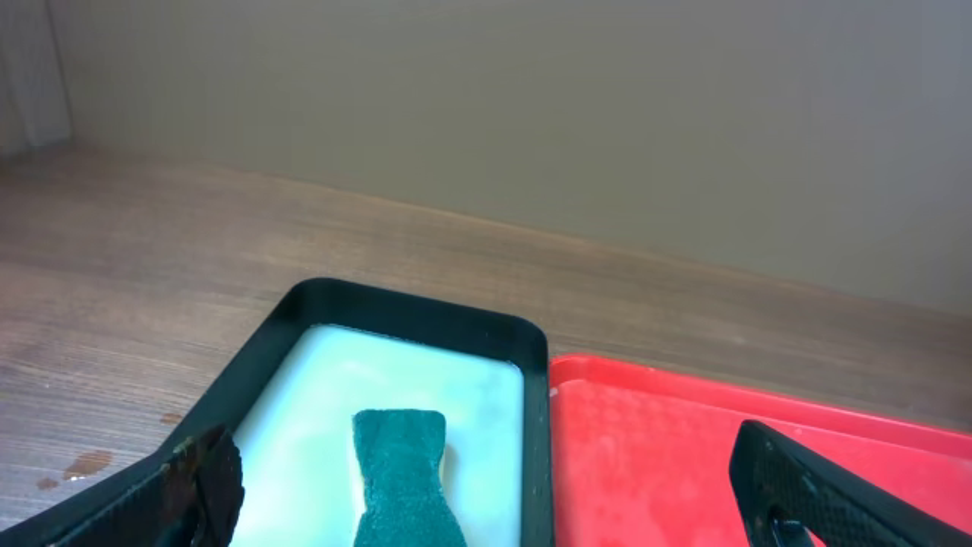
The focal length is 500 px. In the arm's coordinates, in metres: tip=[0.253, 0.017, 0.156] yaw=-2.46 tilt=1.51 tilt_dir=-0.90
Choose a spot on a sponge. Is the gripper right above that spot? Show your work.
Sponge: pixel (400, 435)
Going straight down, the gripper lands: below the picture
Offset right in the picture ≈ -0.021 m
Offset up in the picture ≈ 0.124 m
Picture right, in the arm's axes = (cos(yaw), sin(yaw)) = (cos(-2.46), sin(-2.46)) = (-0.777, -0.630)
Picture up, in the arm's axes = (-sin(yaw), cos(yaw)) = (0.630, -0.777)
Move = offset right * picture right + offset up * picture up = -0.021 * (-0.777, -0.630) + 0.124 * (0.630, -0.777) = (0.094, -0.083) m
New position = tip + move = (0.253, 0.017) + (0.094, -0.083) = (0.347, -0.066) m
Distance to move = sqrt(0.094^2 + (-0.083)^2) = 0.125 m
Lined up (within 0.02 m)? 0.125 >= 0.02, so no
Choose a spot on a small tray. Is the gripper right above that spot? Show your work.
Small tray: pixel (646, 420)
Going straight down, the gripper lands: below the picture
Offset right in the picture ≈ 0.151 m
Offset up in the picture ≈ 0.192 m
Picture right, in the arm's axes = (cos(yaw), sin(yaw)) = (cos(-2.46), sin(-2.46)) = (-0.777, -0.630)
Picture up, in the arm's axes = (-sin(yaw), cos(yaw)) = (0.630, -0.777)
Move = offset right * picture right + offset up * picture up = 0.151 * (-0.777, -0.630) + 0.192 * (0.630, -0.777) = (0.004, -0.244) m
New position = tip + move = (0.253, 0.017) + (0.004, -0.244) = (0.257, -0.227) m
Distance to move = sqrt(0.004^2 + (-0.244)^2) = 0.244 m
Lined up (within 0.02 m)? 0.244 >= 0.02, so no
